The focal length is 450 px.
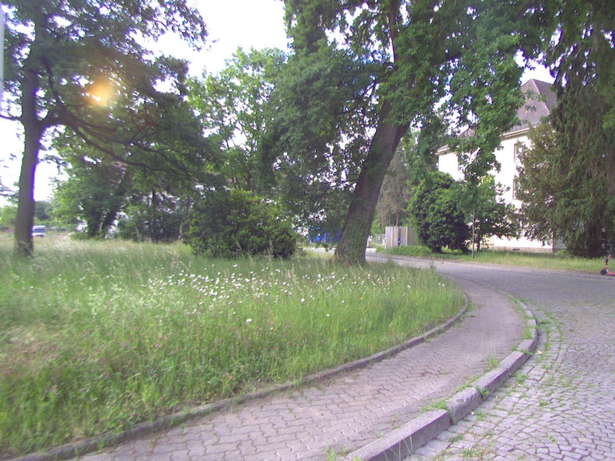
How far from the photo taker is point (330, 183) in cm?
1739

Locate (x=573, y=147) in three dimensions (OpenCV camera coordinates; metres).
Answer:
(18.52, -5.53, 29.94)

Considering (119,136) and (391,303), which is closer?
(391,303)

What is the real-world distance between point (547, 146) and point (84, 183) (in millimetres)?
37480

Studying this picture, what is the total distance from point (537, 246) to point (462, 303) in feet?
118

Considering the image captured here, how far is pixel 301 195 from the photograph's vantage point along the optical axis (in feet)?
62.7

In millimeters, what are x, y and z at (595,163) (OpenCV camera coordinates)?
(17543, -3947, 26139)

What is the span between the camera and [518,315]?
8677mm

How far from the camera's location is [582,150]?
86.5 feet

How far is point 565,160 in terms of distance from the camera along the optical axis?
27476mm

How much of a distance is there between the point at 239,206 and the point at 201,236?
237cm

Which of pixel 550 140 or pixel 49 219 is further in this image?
pixel 49 219

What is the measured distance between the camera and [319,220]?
17.5 meters

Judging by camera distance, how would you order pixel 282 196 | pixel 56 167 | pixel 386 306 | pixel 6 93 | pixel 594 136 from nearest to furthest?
1. pixel 6 93
2. pixel 386 306
3. pixel 282 196
4. pixel 594 136
5. pixel 56 167

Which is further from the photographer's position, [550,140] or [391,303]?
[550,140]

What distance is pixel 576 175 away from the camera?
26.5m

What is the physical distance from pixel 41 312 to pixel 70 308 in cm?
36

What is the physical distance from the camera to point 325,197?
20202 mm

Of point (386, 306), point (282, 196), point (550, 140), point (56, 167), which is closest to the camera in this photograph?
point (386, 306)

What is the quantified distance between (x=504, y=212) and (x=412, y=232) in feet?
38.4

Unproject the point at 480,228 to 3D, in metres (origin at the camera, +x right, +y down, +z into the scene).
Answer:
(13.37, -0.12, 33.62)

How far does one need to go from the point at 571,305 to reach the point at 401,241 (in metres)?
34.6

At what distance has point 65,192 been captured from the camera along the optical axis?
39729 millimetres
